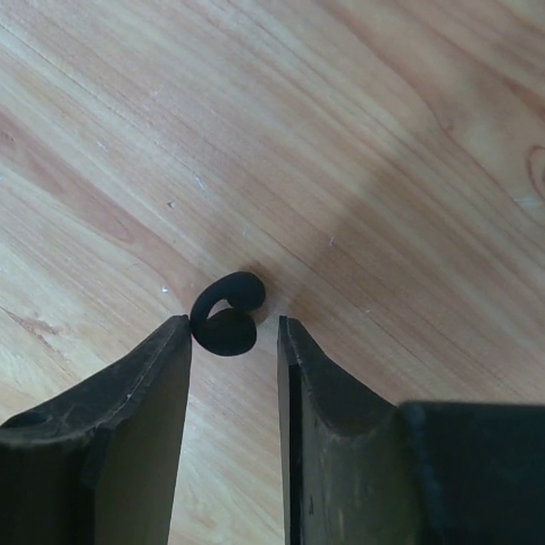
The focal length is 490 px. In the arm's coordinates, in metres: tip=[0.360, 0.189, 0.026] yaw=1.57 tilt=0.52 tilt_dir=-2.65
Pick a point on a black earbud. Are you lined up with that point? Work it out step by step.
Black earbud: pixel (223, 332)
Going straight down, the gripper lands at: (232, 321)
Error right in the picture ≈ -0.003 m
Error up in the picture ≈ -0.003 m
Picture right, in the arm's axes = (cos(yaw), sin(yaw)) = (cos(1.57), sin(1.57)) = (0.001, 1.000)
Picture up, in the arm's axes = (-sin(yaw), cos(yaw)) = (-1.000, 0.001)
Move = error right × picture right + error up × picture up = -0.003 × (0.001, 1.000) + (-0.003) × (-1.000, 0.001) = (0.003, -0.003) m
Target = tip + move = (0.360, 0.189) + (0.003, -0.003) = (0.363, 0.186) m
Length of the move = √(0.003² + (-0.003)²) = 0.004 m
Lined up (within 0.02 m)? 0.004 < 0.02, so yes
